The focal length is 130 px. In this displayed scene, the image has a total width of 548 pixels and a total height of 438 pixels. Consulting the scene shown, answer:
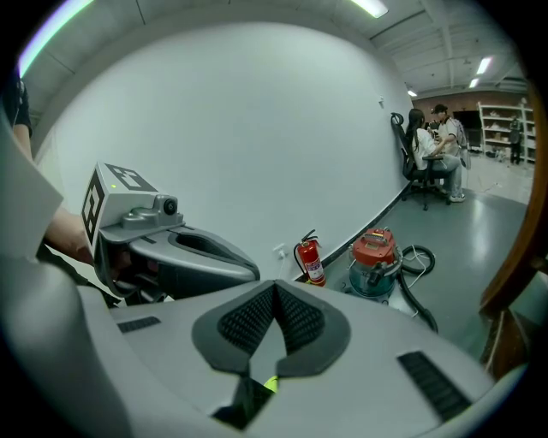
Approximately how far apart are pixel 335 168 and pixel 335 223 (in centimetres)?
43.0

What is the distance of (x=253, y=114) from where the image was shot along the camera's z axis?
24.23 inches

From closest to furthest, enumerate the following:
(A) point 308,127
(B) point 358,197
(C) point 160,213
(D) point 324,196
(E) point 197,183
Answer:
(C) point 160,213 → (E) point 197,183 → (A) point 308,127 → (D) point 324,196 → (B) point 358,197

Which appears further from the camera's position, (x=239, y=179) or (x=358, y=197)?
(x=358, y=197)

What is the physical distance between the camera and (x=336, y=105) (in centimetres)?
76.7

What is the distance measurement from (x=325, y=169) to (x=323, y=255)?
2.247ft

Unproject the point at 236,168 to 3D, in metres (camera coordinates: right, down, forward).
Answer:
(-0.203, -0.259, 0.661)

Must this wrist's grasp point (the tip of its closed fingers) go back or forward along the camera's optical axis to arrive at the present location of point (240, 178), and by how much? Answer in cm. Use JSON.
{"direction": "forward", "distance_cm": 57.3}

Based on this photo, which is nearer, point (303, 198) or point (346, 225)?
point (303, 198)

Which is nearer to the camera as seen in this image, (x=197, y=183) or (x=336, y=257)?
(x=197, y=183)

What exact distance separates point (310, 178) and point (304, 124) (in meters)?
0.363

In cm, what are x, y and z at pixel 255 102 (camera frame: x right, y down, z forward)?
(-10.8, -66.5, 59.8)

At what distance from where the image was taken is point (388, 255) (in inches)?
18.75

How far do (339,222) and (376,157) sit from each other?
80.2 cm

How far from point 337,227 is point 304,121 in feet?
2.779

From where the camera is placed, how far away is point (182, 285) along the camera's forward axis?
0.217 feet

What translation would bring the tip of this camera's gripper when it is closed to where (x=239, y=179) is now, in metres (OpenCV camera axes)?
(-0.184, -0.258, 0.571)

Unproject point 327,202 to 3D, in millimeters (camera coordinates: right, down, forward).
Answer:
(396, -106, 912)

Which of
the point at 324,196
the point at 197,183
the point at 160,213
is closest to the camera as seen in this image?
the point at 160,213

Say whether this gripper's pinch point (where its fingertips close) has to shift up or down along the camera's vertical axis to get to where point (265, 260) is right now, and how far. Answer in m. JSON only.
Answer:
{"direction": "down", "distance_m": 0.246}

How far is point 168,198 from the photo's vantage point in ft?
0.380

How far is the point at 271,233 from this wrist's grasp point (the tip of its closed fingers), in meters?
0.711

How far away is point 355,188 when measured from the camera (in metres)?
0.991

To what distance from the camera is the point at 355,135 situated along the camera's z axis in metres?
0.883

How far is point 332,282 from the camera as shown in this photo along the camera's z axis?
0.899 metres

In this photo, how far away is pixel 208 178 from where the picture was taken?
62.3 centimetres

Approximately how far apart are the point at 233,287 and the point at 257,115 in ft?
2.735
